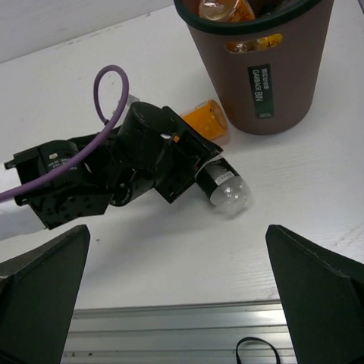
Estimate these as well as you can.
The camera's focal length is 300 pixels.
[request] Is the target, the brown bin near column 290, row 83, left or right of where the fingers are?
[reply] right
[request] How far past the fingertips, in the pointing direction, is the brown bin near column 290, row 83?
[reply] roughly 28.5 centimeters
